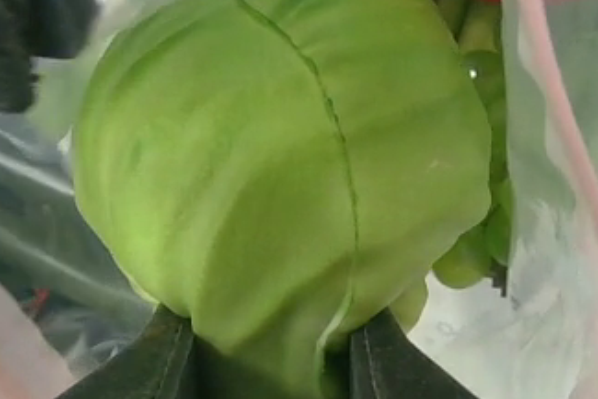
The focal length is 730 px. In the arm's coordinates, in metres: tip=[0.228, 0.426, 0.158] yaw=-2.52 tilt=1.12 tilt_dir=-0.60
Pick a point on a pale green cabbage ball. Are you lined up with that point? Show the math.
Pale green cabbage ball: pixel (284, 133)
Going straight down, the gripper lands at: (286, 296)
Error right in the image ~ 0.029 m
Error up in the image ~ 0.023 m
Image right, in the arm's axes = (cos(yaw), sin(yaw)) = (cos(-2.52), sin(-2.52)) = (-0.813, -0.582)
Image up, in the arm's axes = (-sin(yaw), cos(yaw)) = (0.582, -0.813)
Move = error right * image right + error up * image up = 0.029 * (-0.813, -0.582) + 0.023 * (0.582, -0.813) = (-0.010, -0.036) m
Target = tip + move = (0.228, 0.426) + (-0.010, -0.036) = (0.218, 0.390) m
Distance to move = sqrt((-0.010)**2 + (-0.036)**2) = 0.037 m
Lined up (within 0.02 m)? 0.037 >= 0.02, so no
